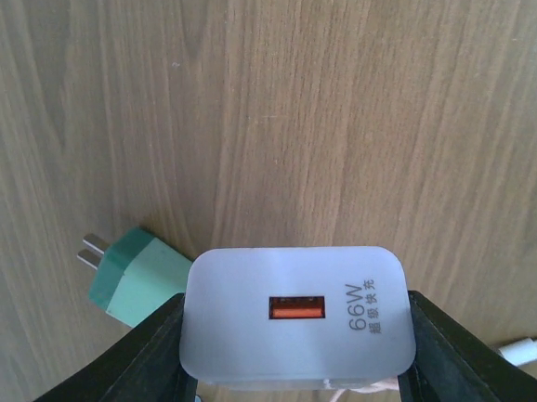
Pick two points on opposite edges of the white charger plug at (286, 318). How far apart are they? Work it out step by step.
True span ~ 5.0 cm
Opposite edges: (183, 320), (411, 316)
Span in the image = sqrt((411 - 183)**2 + (320 - 316)**2) = 228 px
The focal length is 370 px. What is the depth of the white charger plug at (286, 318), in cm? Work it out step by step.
Depth = focal length * true span / span in the image = 370 * 5.0 / 228 = 8.1 cm
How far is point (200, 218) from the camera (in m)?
0.18
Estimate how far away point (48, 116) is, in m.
0.17
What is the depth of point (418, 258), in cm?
15.9
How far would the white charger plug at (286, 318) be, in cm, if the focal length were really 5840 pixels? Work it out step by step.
Depth = focal length * true span / span in the image = 5840 * 5.0 / 228 = 128.1 cm
